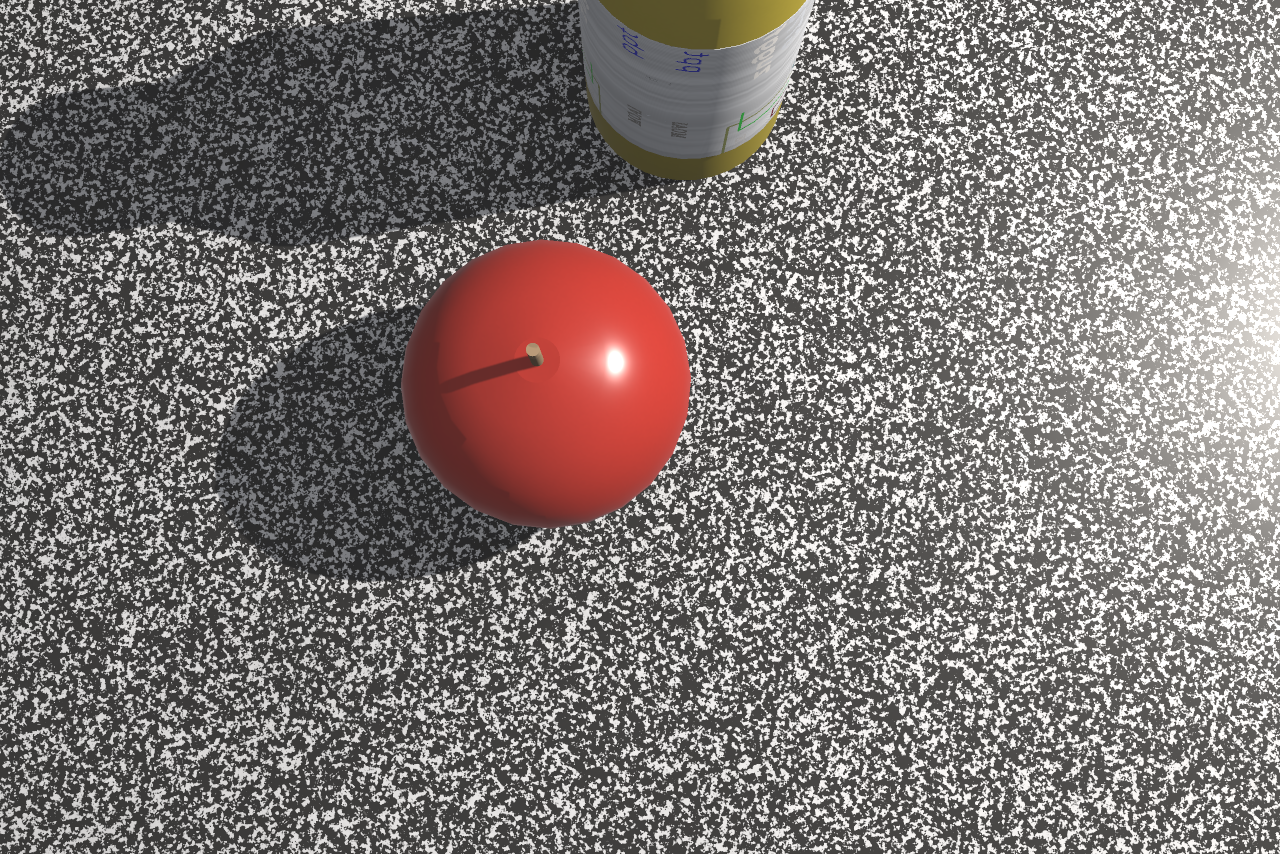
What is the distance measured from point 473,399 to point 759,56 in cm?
8.6

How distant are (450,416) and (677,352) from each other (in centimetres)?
4.8

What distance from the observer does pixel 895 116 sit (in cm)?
29.3

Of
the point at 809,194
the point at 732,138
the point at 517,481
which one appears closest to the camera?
the point at 517,481

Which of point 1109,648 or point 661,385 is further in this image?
point 1109,648

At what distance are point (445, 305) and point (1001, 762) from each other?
16.3cm

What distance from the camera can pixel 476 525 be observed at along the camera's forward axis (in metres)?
0.28

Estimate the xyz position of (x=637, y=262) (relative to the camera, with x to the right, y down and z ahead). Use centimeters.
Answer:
(-0.1, -4.0, 28.8)

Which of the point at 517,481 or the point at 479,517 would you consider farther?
the point at 479,517

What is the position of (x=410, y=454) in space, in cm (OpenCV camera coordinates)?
(-5.4, 0.7, 28.1)

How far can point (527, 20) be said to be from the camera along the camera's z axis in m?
0.30

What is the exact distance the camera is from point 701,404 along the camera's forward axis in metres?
0.28

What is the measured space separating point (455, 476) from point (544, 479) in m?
0.02

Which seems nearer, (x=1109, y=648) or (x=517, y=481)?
(x=517, y=481)

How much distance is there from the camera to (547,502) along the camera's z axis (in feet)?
0.78

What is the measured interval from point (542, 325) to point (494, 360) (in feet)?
0.04

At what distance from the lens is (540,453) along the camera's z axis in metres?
0.23

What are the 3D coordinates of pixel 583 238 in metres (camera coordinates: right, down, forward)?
(-0.014, -0.046, 0.288)

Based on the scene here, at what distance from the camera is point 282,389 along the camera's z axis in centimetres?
28.3

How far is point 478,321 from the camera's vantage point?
0.755 ft

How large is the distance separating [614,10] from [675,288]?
0.08 meters

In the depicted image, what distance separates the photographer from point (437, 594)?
0.28 meters

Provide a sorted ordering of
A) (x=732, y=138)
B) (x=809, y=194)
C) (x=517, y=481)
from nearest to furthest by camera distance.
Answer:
(x=517, y=481) < (x=732, y=138) < (x=809, y=194)
